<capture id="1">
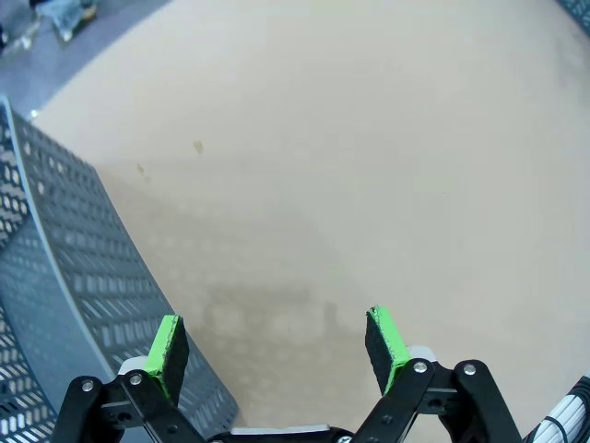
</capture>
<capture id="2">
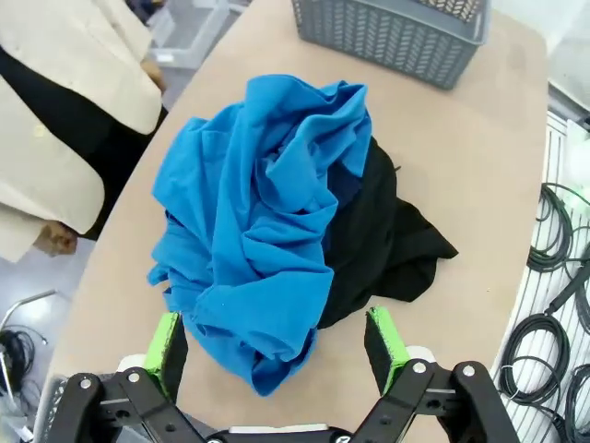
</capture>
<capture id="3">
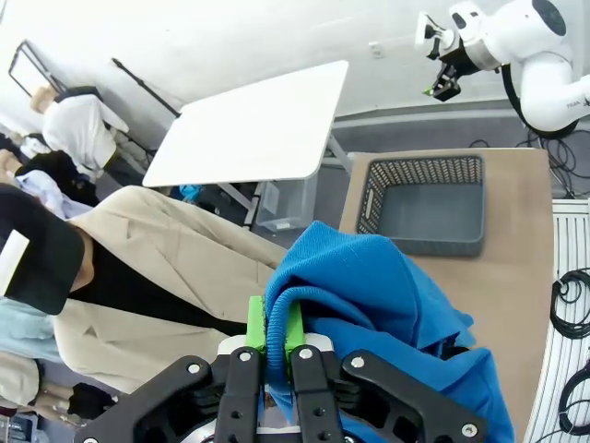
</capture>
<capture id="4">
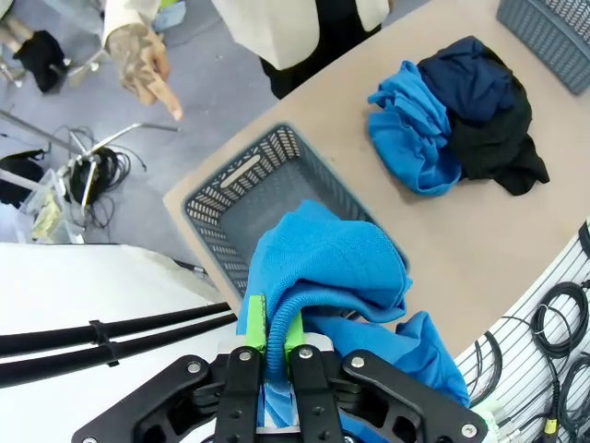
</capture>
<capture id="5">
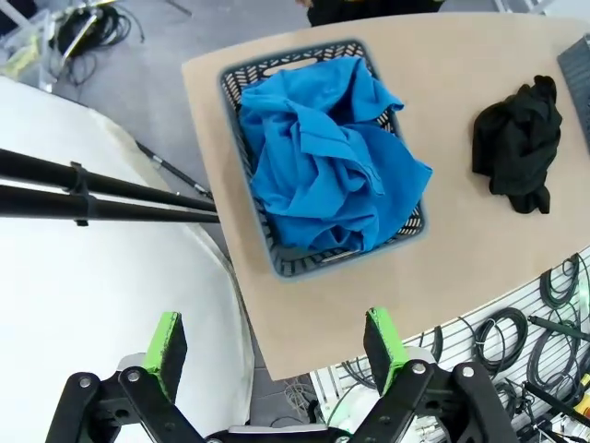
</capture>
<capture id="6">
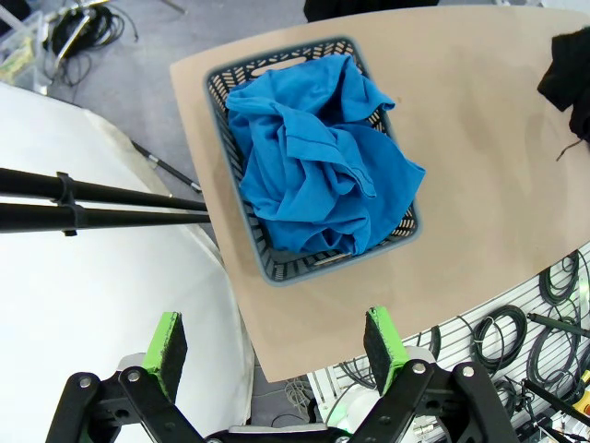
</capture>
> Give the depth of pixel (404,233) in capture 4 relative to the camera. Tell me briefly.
Around 56.6 centimetres.
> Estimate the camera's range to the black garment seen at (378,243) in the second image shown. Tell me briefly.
35.6 centimetres, roughly.
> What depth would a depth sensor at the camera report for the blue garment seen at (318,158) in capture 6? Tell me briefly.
It's 33.7 centimetres away.
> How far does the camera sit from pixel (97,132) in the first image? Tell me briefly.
It's about 29.2 centimetres away.
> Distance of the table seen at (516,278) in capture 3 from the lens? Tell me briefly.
I'd say 64.8 centimetres.
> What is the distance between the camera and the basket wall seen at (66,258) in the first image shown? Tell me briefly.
The basket wall seen at (66,258) in the first image shown sits about 15.6 centimetres away.
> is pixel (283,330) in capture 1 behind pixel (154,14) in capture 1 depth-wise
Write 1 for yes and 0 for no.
0
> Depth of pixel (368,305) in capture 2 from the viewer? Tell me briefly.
I'd estimate 40.7 centimetres.
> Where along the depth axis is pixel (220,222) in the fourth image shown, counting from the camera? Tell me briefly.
Maybe 62.5 centimetres.
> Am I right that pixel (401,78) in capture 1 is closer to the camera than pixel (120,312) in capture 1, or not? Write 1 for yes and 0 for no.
0
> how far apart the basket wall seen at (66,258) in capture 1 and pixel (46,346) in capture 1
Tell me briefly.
It's about 19.8 centimetres.
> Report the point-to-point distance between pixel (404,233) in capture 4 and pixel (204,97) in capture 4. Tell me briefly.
That's roughly 151.9 centimetres.
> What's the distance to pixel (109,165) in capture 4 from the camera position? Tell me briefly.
176.8 centimetres or so.
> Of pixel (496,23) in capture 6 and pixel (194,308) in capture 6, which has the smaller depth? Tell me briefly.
Going with pixel (496,23) in capture 6.
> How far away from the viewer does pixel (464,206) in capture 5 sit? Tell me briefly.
Maybe 56.4 centimetres.
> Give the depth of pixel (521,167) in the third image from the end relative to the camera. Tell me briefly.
51.3 centimetres from the camera.
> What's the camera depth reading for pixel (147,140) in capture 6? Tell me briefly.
About 142.1 centimetres.
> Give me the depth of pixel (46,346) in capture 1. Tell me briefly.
It's 26.2 centimetres away.
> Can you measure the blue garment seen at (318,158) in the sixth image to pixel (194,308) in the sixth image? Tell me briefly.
It's about 72.7 centimetres.
